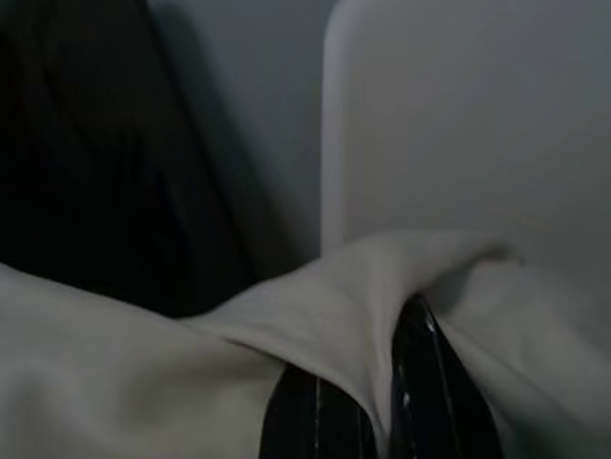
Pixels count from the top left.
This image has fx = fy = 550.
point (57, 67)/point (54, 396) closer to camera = Point (54, 396).
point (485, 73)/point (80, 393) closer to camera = Point (80, 393).
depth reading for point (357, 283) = 0.100 m.
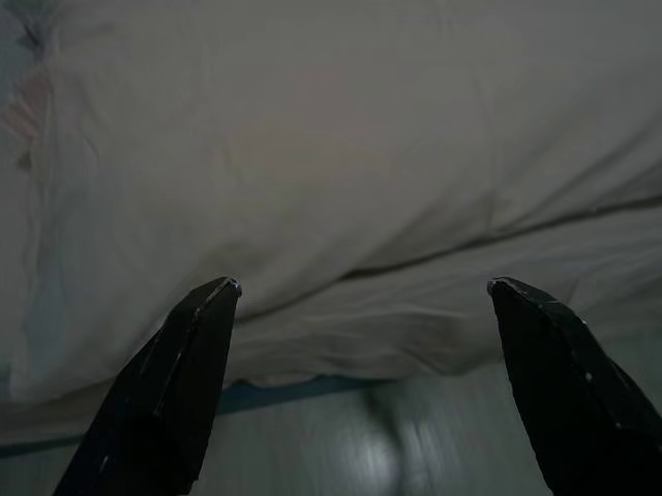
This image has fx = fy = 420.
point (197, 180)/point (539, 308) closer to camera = Point (539, 308).
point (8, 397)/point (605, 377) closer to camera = Point (605, 377).
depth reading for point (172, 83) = 0.227 m.
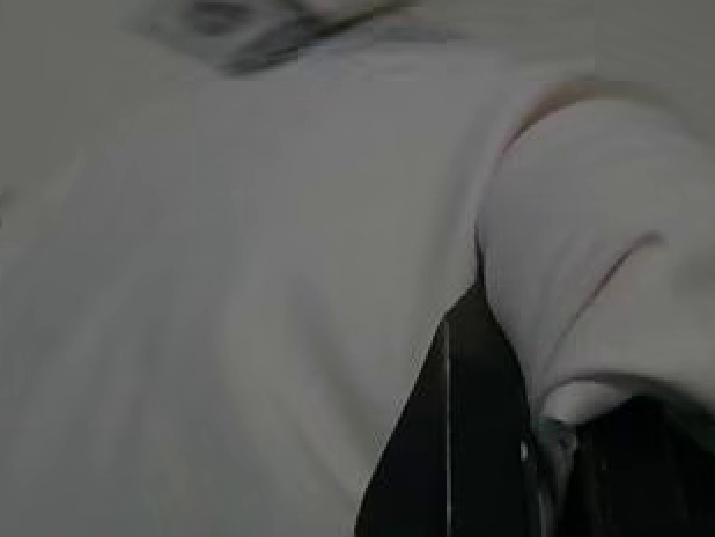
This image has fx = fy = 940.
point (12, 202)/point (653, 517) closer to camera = Point (653, 517).
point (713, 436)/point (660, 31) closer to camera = Point (713, 436).
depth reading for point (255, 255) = 0.127 m.
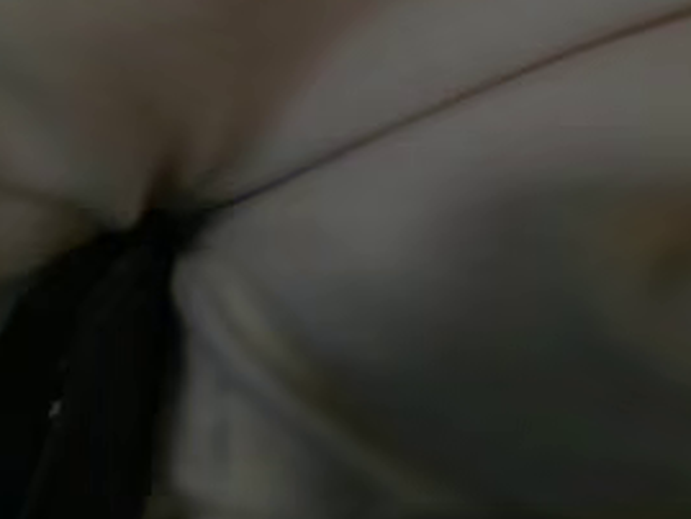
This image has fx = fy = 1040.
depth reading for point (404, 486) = 0.098 m.
